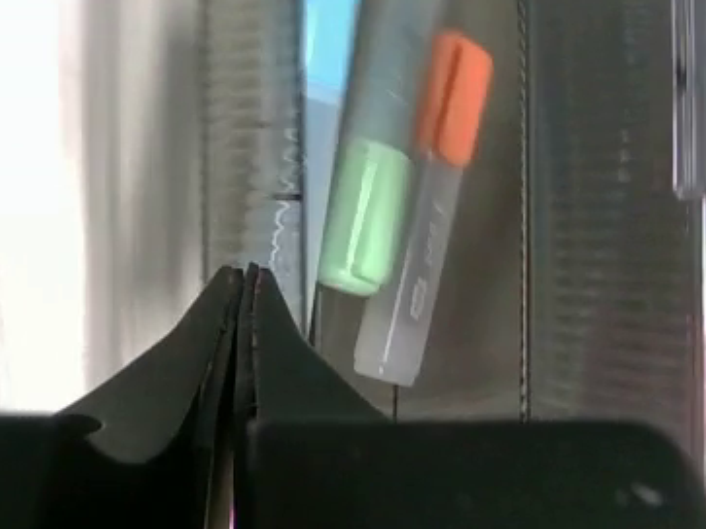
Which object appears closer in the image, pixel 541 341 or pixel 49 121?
pixel 541 341

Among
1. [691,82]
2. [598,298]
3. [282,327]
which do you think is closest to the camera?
[282,327]

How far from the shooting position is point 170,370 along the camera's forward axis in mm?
94

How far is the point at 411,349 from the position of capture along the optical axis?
0.247 m

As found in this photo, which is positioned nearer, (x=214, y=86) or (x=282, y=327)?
(x=282, y=327)

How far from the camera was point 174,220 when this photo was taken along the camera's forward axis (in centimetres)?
27.1

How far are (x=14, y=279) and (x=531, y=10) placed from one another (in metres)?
0.178

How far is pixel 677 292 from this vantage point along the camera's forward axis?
0.187 metres

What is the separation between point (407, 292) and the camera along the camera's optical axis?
0.802 feet

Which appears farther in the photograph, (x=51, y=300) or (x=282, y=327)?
(x=51, y=300)

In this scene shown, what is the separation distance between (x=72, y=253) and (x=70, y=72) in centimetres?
6.1

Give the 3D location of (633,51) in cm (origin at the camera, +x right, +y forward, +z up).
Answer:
(6.9, 19.1, 5.3)

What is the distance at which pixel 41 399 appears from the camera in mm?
243

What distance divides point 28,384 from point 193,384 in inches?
6.90

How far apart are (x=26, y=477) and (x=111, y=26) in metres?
0.248

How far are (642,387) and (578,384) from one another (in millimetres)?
18

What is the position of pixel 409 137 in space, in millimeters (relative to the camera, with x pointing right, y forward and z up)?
(18, 241, 40)

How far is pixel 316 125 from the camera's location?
0.214m

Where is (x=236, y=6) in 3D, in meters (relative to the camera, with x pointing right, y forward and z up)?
(-0.031, 0.196, 0.069)

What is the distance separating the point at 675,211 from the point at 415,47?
97 millimetres

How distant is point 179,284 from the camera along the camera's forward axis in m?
0.274

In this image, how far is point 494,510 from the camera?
0.033m

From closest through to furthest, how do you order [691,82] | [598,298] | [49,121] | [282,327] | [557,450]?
[557,450]
[282,327]
[691,82]
[598,298]
[49,121]
